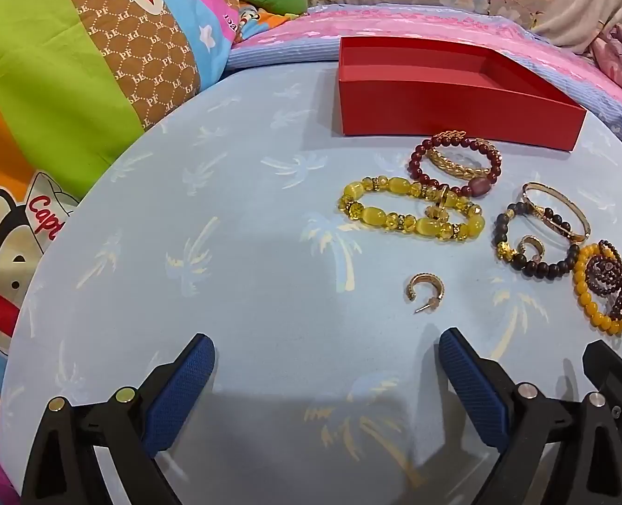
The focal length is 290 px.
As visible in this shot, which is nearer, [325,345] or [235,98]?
[325,345]

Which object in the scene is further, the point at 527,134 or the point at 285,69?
the point at 285,69

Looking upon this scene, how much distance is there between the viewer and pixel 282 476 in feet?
0.28

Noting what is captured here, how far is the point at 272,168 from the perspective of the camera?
0.673 feet

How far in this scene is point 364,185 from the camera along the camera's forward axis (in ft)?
0.57

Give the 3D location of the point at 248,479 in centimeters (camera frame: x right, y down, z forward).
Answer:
(-2.6, 8.9, 8.4)

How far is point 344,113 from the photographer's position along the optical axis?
0.663 feet

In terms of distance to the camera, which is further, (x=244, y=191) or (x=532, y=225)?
(x=244, y=191)

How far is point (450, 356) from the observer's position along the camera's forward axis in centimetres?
9.4

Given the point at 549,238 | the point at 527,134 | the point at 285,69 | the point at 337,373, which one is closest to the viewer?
the point at 337,373

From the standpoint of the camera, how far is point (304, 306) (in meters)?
0.13

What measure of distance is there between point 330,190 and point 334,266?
0.06m

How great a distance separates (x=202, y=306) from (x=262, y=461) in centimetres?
8.2

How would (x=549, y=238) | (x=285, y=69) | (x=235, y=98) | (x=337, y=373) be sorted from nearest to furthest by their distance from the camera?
(x=337, y=373), (x=549, y=238), (x=235, y=98), (x=285, y=69)

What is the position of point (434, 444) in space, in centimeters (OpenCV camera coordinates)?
(4.6, 7.4, 8.4)

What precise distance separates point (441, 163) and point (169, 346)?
0.20 metres

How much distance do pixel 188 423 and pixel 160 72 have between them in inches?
15.03

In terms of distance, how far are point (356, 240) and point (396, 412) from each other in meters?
0.09

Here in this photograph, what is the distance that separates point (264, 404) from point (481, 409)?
82 mm

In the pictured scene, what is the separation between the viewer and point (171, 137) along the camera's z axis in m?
0.27

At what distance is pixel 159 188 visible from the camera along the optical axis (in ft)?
0.69

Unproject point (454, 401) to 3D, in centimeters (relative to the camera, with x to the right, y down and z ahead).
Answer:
(5.7, 6.0, 9.3)

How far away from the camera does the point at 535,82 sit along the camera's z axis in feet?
0.67
